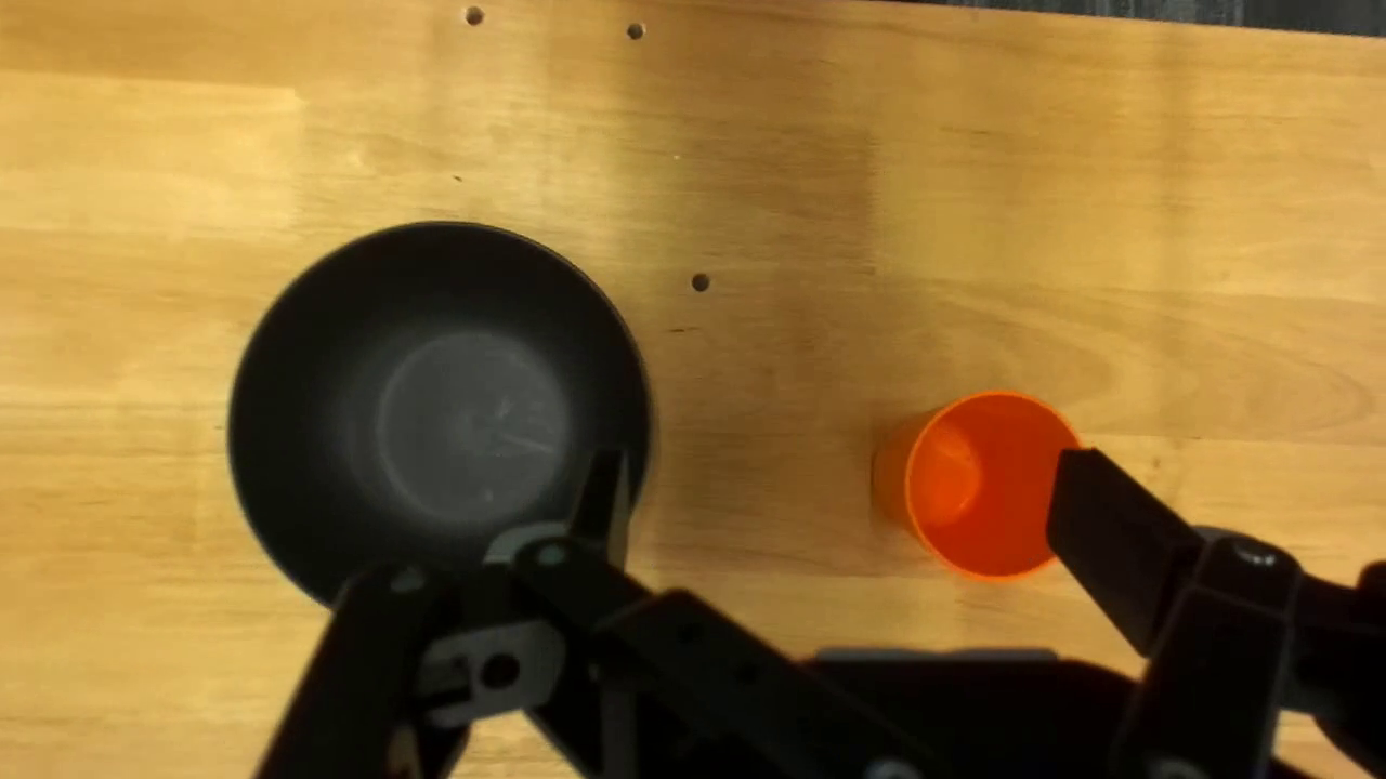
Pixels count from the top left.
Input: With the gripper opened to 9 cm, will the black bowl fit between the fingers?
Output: nope
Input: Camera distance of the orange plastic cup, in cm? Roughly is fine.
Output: 41 cm from the camera.
